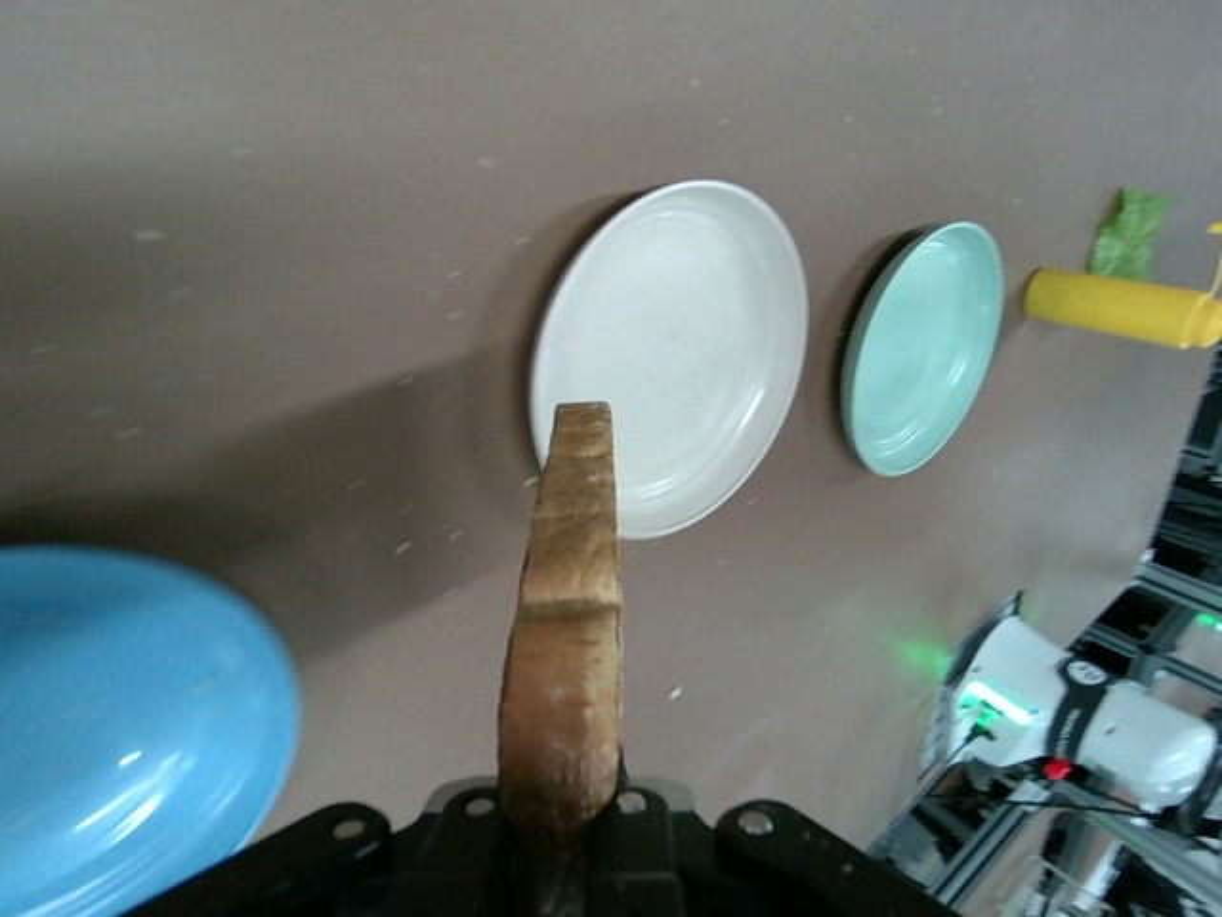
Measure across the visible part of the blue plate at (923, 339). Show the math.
Real span ≈ 19.8 cm
Edges: (875, 470), (965, 222)
Apparent span = √((965 − 875)² + (470 − 222)²) = 264 px
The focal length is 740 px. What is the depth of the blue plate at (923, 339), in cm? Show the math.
Depth = focal length × real span ÷ apparent span = 740 × 19.8 ÷ 264 = 55.5 cm
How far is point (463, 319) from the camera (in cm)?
34.0
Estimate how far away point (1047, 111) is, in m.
0.613
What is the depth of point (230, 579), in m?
0.314
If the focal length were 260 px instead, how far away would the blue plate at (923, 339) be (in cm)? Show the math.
Depth = focal length × real span ÷ apparent span = 260 × 19.8 ÷ 264 = 19.5 cm
